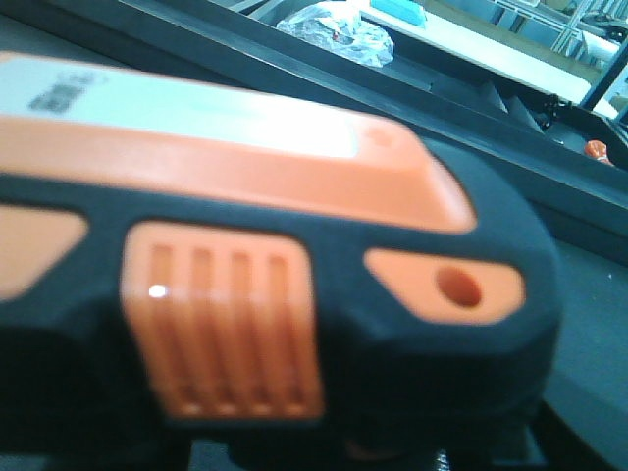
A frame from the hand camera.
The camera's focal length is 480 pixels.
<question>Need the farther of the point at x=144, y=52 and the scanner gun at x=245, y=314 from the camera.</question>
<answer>It would be the point at x=144, y=52.</answer>
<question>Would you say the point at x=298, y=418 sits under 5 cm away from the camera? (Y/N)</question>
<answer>N</answer>
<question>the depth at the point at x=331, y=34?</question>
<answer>Somewhere near 134.0 cm.</answer>
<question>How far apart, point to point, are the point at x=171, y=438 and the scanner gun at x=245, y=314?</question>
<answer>They're about 2.4 cm apart.</answer>
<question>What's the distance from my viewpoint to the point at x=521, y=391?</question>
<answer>The depth is 5.9 cm.</answer>
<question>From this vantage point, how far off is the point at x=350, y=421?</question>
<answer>It's about 6.2 cm away.</answer>
